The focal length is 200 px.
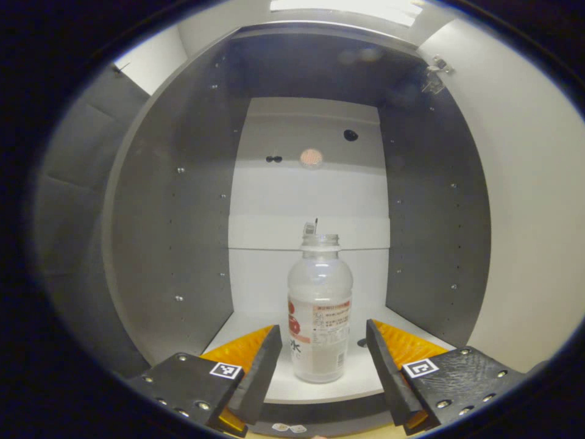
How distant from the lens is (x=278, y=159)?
0.41m

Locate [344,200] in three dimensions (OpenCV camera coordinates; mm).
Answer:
(109, -45, 398)

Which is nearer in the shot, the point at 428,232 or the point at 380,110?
the point at 428,232

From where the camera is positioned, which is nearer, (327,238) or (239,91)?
(327,238)

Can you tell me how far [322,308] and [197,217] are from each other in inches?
8.10

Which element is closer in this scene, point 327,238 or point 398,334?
point 398,334

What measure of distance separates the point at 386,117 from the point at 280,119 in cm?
26.4

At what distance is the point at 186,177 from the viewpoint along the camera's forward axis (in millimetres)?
206

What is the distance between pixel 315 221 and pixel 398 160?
0.23 meters

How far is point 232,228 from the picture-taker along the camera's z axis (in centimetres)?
38.8

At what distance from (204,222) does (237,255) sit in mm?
139

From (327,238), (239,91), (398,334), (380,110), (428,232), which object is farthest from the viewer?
(380,110)

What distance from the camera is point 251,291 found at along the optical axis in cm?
37.7

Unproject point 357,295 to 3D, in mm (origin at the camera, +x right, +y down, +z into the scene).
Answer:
(136, 187, 375)

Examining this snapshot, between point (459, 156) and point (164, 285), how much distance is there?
390 mm

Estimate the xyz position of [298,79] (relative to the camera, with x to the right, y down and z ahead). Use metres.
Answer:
(0.000, -0.367, 0.342)

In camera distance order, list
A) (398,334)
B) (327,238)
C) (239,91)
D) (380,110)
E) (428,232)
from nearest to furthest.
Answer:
(398,334) < (327,238) < (428,232) < (239,91) < (380,110)

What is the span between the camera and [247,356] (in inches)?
3.75

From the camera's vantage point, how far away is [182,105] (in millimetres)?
155

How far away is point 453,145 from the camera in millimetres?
182

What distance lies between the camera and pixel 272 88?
1.264 ft

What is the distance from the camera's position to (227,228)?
0.38 m

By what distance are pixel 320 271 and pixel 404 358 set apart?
10.0 cm
